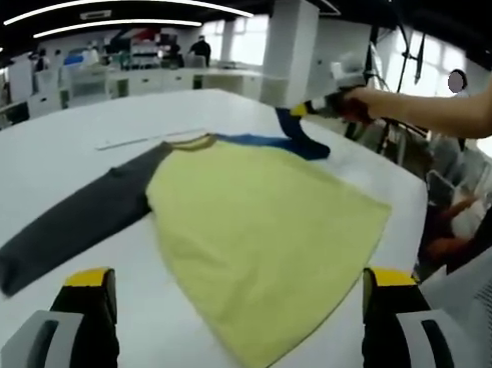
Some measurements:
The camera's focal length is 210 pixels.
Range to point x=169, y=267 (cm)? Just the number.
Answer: 19.8
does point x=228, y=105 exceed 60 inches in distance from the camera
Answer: no
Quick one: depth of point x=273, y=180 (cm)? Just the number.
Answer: 37.4
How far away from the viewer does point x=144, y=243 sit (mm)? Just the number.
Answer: 220
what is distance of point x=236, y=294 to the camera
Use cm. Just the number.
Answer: 18.2
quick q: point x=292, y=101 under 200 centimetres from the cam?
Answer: no
